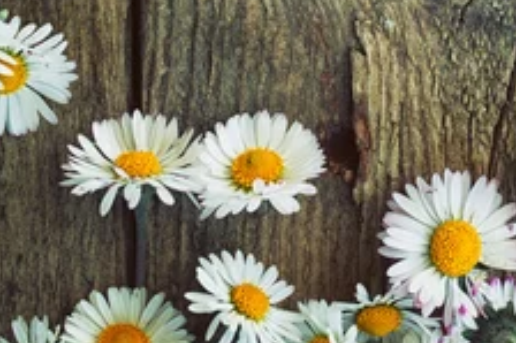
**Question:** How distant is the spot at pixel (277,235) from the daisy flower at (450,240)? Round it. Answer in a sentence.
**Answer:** The distance from the daisy flower at (450,240) to the spot at pixel (277,235) is 3 cm.

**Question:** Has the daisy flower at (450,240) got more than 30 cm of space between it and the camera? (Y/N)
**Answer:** Y

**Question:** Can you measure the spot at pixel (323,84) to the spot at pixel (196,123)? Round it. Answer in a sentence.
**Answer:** Going straight from the spot at pixel (323,84) to the spot at pixel (196,123) covers 2 cm.

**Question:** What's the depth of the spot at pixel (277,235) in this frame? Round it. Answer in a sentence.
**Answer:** The estimated depth of the spot at pixel (277,235) from the camera is 44 cm.

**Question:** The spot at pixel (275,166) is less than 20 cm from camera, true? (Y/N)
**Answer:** N

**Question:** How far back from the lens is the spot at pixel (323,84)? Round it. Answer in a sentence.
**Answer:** The photo places the spot at pixel (323,84) at a depth of 44 cm.

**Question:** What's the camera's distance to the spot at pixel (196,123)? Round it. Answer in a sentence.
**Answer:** Looking through the camera, the spot at pixel (196,123) is about 44 cm away.

